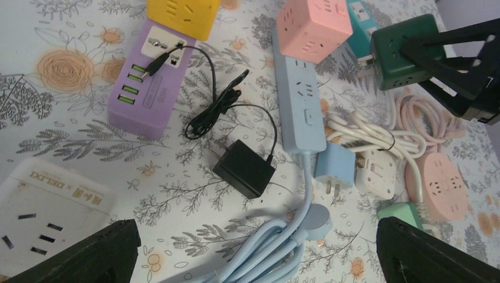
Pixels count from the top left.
1. Suppose someone rolled the dark green cube plug at (x=398, y=73) directly at the pink cube socket at (x=313, y=22). Would it head toward the left or right of the photo?
Left.
2. In the camera's image, would moving the dark green cube plug at (x=398, y=73) straight to the right head it toward the pink cube socket at (x=313, y=22)?
No.
